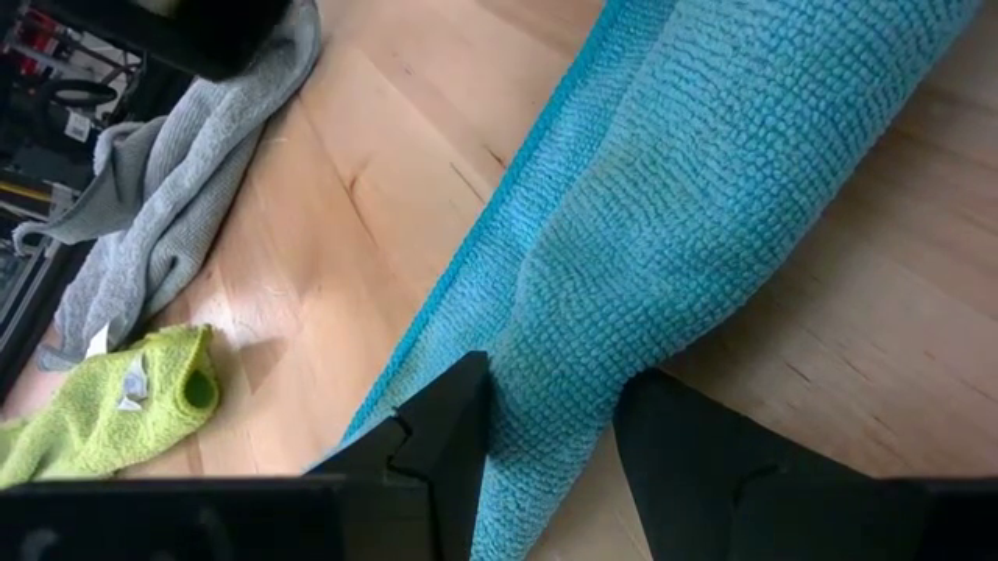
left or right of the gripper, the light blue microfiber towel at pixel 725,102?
Right

